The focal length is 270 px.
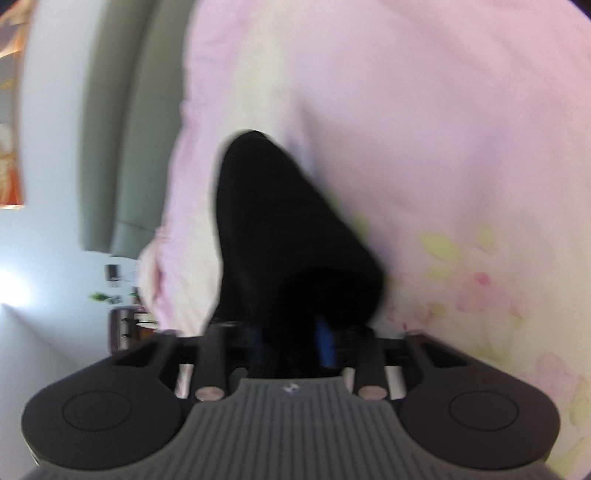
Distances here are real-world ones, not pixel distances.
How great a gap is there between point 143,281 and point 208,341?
105.0 cm

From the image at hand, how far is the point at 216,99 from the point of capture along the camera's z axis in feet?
1.668

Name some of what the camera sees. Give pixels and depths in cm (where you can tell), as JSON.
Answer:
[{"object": "grey-green headboard", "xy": [122, 147], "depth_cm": 90.9}, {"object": "small cluttered shelf", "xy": [117, 330], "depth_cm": 172.3}, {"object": "pants", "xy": [280, 236]}]

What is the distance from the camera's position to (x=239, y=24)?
0.386m

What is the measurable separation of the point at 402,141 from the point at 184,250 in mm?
634

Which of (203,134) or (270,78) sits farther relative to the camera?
(203,134)

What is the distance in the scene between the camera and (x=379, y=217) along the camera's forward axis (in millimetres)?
164

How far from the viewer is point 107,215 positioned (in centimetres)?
111.9

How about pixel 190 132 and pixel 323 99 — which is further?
pixel 190 132

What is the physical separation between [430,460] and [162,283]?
1076 millimetres

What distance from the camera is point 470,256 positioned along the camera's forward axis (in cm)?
11.4

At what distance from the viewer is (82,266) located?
140.6cm

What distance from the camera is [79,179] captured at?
971 mm

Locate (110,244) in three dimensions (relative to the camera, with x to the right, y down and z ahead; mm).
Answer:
(-981, -18, 1244)

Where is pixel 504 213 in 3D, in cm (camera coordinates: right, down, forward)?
(9.8, -1.6, 9.9)

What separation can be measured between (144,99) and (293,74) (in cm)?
81.8

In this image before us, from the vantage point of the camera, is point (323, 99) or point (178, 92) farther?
point (178, 92)

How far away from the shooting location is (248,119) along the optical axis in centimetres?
37.1
